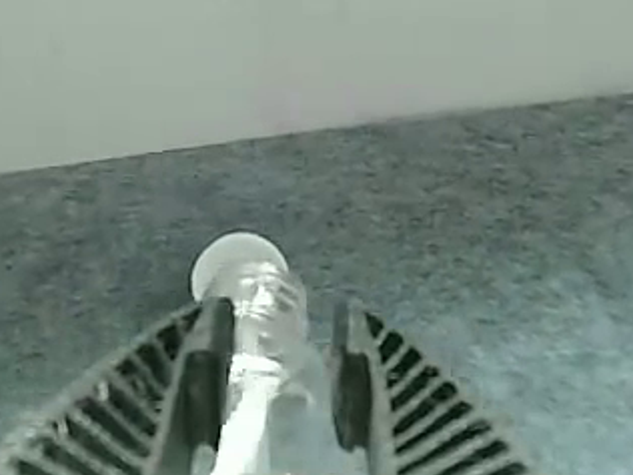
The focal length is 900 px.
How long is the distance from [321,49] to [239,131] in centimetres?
4.2

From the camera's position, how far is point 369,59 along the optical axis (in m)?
0.324

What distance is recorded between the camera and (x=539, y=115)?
0.350 metres

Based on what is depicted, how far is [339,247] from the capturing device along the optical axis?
277 mm

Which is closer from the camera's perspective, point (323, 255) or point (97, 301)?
point (97, 301)

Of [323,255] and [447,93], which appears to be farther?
[447,93]

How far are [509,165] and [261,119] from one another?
0.297ft

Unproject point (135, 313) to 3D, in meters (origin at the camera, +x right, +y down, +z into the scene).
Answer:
(-0.049, 0.020, 0.248)

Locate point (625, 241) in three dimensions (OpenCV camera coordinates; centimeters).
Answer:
(9.8, 0.1, 28.8)

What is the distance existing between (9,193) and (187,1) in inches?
3.29

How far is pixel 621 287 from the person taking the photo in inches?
10.67

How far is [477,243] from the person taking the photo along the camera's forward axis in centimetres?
28.3

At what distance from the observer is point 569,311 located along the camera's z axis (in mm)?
261

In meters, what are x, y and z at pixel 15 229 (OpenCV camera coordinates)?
(-0.090, -0.003, 0.271)

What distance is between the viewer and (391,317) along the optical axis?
255mm

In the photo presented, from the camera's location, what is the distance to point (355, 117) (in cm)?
33.8

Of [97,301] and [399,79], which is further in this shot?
[399,79]

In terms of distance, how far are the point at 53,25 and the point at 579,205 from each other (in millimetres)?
181

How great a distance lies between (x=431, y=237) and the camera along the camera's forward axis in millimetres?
284

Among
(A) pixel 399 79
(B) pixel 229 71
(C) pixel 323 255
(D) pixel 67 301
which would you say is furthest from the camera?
(A) pixel 399 79

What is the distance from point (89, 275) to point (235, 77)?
0.091 metres

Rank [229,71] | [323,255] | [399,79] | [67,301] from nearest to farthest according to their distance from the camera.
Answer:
[67,301], [323,255], [229,71], [399,79]

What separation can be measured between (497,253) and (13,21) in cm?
16.4
